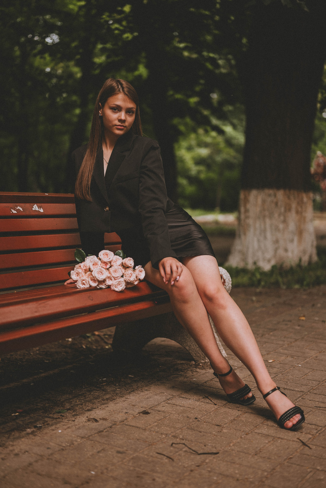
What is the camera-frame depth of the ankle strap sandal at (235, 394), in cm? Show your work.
Edge pixels: (229, 364), (251, 403)
Physical size across the line of sight ≈ 17.5 cm
Apparent size = √((251 − 229)² + (403 − 364)²) = 45 px
Focal length ≈ 680 px
Distance = focal length × physical size / apparent size = 680 × 17.5 / 45 = 264.4 cm
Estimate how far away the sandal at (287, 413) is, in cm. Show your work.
Edge pixels: (268, 391), (298, 426)
Physical size across the line of sight ≈ 16.2 cm
Apparent size = √((298 − 268)² + (426 − 391)²) = 46 px
Distance = focal length × physical size / apparent size = 680 × 16.2 / 46 = 239.5 cm
